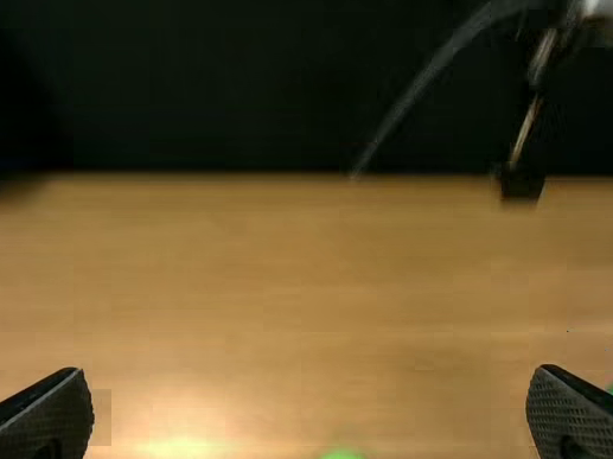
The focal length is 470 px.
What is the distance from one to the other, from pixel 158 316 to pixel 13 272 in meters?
0.177

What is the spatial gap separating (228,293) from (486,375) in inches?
10.20

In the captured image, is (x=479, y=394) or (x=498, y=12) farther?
(x=498, y=12)

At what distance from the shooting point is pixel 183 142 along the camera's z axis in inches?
23.65

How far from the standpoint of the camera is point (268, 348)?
43.4 centimetres

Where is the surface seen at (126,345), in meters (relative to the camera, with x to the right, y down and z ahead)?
(-0.170, 0.110, 0.434)

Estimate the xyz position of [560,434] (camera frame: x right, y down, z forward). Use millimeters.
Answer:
(40, 32, 72)

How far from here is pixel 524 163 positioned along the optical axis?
58.2 centimetres

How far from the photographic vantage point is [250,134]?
23.44 inches

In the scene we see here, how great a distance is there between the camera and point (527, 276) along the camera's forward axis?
0.494 m

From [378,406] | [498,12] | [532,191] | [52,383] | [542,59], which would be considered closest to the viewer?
[52,383]

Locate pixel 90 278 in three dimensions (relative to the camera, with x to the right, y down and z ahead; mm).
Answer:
(-230, 52, 490)

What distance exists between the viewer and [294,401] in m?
0.398

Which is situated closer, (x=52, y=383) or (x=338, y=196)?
(x=52, y=383)

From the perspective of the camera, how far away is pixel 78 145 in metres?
0.599

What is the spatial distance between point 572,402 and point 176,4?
0.514 metres

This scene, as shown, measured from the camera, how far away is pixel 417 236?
53.5cm

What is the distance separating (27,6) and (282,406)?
475 mm

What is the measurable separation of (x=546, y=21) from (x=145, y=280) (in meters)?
0.467

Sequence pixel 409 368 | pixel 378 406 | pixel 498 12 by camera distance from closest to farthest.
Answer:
pixel 378 406, pixel 409 368, pixel 498 12

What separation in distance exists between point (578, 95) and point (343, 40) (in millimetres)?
306

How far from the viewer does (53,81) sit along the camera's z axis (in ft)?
1.767
